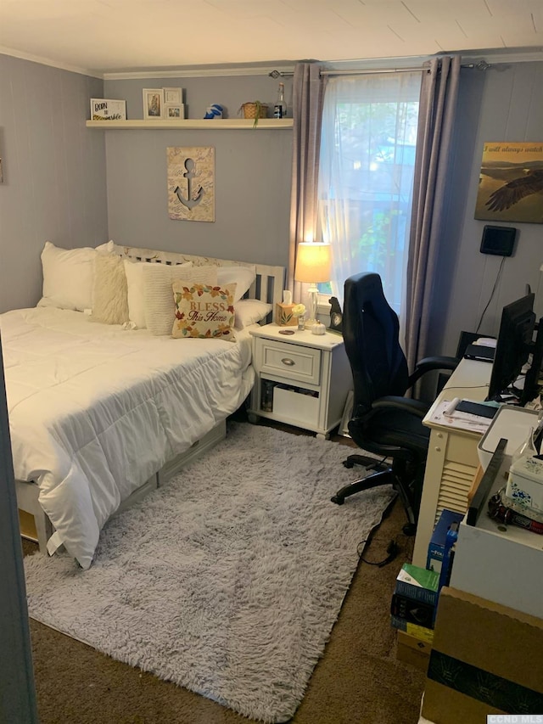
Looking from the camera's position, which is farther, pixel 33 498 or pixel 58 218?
pixel 58 218

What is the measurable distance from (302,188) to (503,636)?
3.00 m

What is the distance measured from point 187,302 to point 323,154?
4.17 ft

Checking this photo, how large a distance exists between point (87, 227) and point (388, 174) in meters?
2.35

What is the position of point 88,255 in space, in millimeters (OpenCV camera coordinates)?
(-1278, -741, 3918)

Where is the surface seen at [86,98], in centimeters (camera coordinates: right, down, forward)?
(-137, -194, 413)

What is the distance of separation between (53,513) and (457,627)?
66.5 inches

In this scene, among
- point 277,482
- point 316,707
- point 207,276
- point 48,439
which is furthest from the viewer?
point 207,276

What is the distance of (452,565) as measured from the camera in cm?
104

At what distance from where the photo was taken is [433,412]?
2031 mm

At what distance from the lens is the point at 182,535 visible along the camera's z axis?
2494mm

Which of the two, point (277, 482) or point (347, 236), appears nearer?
point (277, 482)

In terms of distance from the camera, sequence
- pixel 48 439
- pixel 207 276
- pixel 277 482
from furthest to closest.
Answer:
pixel 207 276, pixel 277 482, pixel 48 439

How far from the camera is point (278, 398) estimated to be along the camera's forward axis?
11.8 feet

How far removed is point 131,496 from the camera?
2711mm

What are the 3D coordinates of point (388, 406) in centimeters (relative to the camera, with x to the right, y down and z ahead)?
(49, 19, 237)

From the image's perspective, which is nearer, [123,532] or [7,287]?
[123,532]

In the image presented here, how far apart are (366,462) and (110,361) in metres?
1.46

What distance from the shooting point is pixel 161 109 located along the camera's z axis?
3.96m

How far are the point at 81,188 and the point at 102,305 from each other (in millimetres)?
1184

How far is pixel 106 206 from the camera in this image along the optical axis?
4488mm

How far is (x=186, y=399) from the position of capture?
3002 mm

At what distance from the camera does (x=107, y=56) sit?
3498 millimetres
